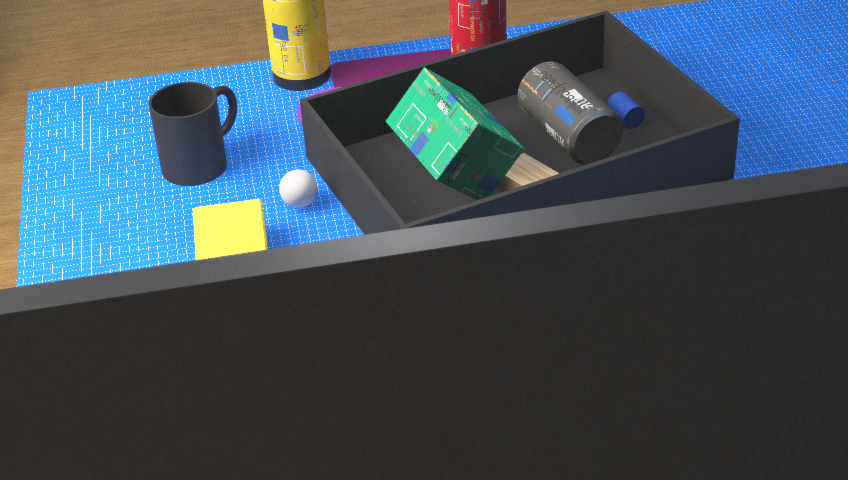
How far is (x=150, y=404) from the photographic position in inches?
30.29

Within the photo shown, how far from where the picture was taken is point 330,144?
4.916 ft

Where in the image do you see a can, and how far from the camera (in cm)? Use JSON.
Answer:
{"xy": [570, 113], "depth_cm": 153.1}

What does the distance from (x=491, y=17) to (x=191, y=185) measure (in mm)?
391

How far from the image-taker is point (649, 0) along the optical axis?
3187 mm

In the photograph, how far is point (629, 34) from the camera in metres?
1.629

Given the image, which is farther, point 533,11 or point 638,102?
point 533,11

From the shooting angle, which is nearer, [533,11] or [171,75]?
[171,75]

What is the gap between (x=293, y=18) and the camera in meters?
1.650

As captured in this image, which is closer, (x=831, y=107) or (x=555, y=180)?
(x=555, y=180)

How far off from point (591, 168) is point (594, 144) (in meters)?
0.111

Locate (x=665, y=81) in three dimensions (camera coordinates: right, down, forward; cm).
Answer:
(26.3, -17.3, 158.8)

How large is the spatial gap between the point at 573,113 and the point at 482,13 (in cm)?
19.6

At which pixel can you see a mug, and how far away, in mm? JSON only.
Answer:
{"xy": [193, 135], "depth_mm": 1530}

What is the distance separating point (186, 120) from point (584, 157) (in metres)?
0.419

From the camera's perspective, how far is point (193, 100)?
5.189 feet

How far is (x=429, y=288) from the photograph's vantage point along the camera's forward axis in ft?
2.481

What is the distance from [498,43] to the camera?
1.626m

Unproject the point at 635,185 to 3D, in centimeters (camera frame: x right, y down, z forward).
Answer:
(21.3, -5.5, 147.2)
